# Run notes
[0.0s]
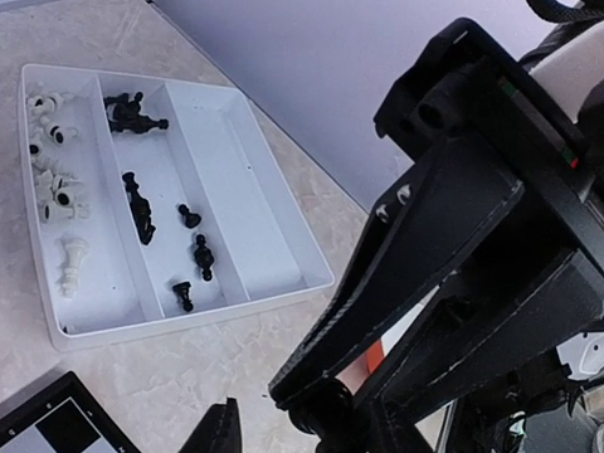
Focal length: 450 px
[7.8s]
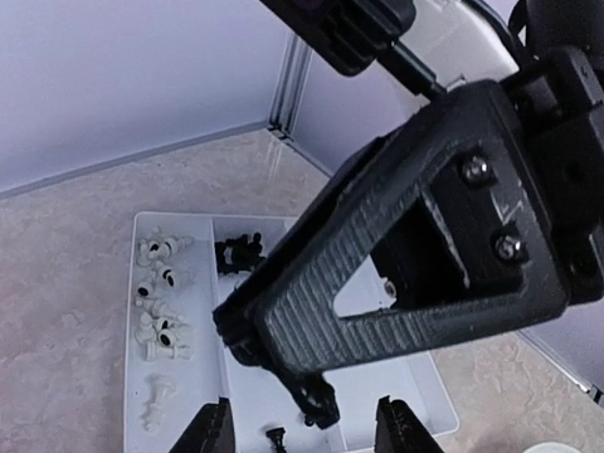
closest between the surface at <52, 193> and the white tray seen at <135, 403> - The white tray seen at <135, 403>
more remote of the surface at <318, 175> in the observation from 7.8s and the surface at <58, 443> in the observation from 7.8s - The surface at <318, 175> in the observation from 7.8s
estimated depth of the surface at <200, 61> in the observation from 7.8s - 580 mm
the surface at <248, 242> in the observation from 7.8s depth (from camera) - 482 mm
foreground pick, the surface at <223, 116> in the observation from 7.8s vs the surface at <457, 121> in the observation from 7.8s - The surface at <457, 121> in the observation from 7.8s
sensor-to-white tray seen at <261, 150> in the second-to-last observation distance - 500 mm
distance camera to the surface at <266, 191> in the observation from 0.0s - 497 mm
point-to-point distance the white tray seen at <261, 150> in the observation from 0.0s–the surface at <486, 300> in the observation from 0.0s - 420 mm
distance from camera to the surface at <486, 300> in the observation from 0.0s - 104 mm
